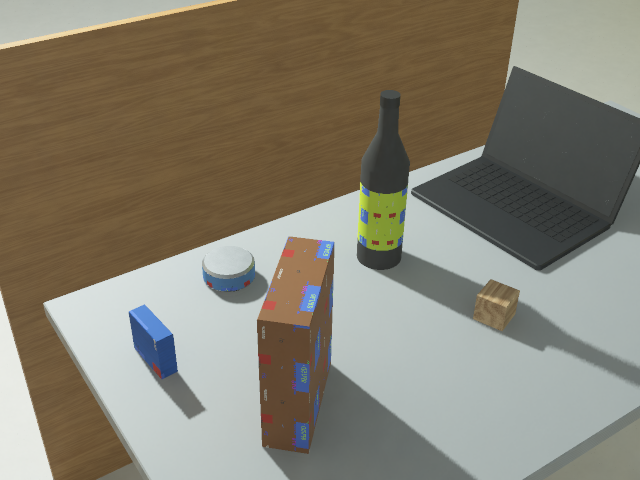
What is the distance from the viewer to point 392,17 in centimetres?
182.7

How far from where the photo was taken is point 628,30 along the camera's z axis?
4534 mm

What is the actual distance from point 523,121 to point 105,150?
31.92 inches

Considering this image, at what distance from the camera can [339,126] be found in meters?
1.90

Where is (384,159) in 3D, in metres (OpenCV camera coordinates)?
(0.098, -0.123, 1.238)

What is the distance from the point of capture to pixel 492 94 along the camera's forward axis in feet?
7.07

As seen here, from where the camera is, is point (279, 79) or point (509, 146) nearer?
point (509, 146)

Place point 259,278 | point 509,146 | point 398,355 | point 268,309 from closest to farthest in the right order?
point 268,309 → point 398,355 → point 259,278 → point 509,146

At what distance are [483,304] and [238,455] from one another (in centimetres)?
43.7

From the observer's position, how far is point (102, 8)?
469.5 centimetres

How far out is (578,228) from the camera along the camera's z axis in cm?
143.5

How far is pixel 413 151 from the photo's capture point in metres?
2.09

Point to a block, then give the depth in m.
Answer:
(496,304), 1.213 m

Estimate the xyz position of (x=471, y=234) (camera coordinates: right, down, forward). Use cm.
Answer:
(26.8, -1.0, 143.8)

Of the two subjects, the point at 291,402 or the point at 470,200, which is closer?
the point at 291,402

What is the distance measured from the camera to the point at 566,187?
1507 mm

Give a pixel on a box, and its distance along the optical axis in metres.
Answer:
(295, 343), 0.930 metres

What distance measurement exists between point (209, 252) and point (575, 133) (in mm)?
699

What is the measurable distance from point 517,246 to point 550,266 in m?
0.07
